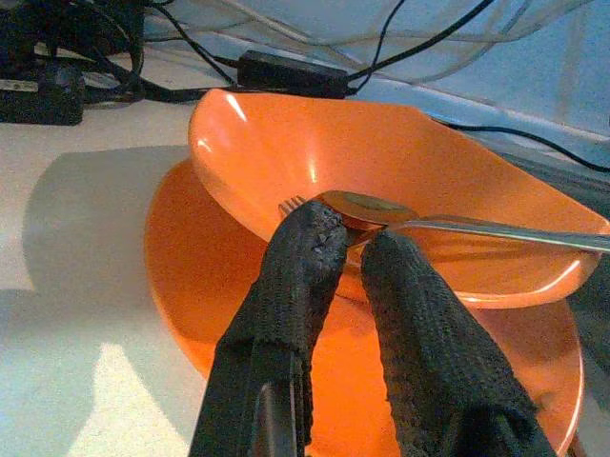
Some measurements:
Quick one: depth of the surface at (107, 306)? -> Roughly 6.6 in from the viewpoint.
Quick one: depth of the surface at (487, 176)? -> Roughly 9.3 in from the viewpoint.
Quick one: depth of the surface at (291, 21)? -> Roughly 18.6 in from the viewpoint.
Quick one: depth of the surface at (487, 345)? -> Roughly 2.5 in from the viewpoint.
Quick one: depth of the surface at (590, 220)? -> Roughly 7.2 in from the viewpoint.
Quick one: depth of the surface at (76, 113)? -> Roughly 11.6 in from the viewpoint.
